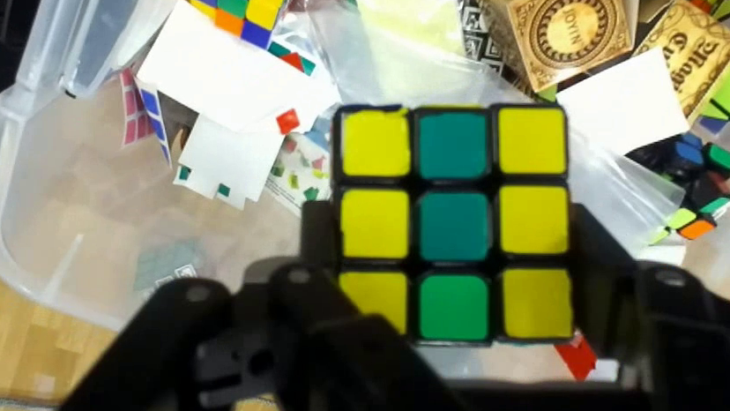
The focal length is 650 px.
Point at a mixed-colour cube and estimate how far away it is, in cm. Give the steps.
Location: (449, 172)
Edges: (448, 107), (455, 344)
Size in pixels = sqrt((455 - 448)^2 + (344 - 107)^2) = 237 px
Actual size ≈ 5.3 cm
Distance = focal length * actual size / size in pixels = 650 * 5.3 / 237 = 14.5 cm
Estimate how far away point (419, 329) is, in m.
0.14
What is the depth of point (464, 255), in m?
0.14
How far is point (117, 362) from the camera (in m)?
0.10
